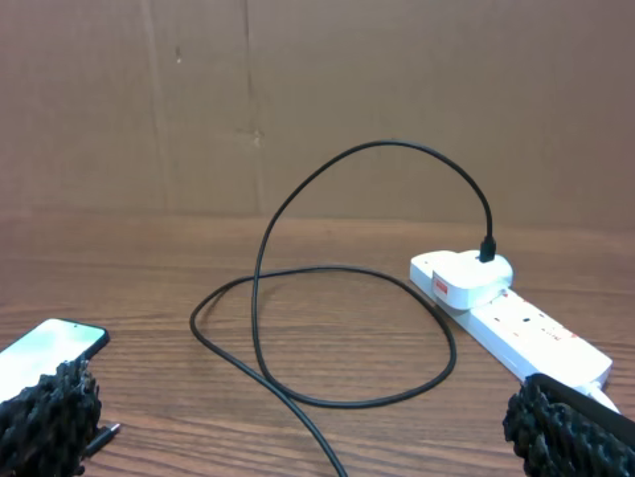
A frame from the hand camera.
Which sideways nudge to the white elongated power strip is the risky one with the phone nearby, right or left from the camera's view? left
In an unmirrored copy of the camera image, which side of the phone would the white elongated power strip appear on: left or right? right
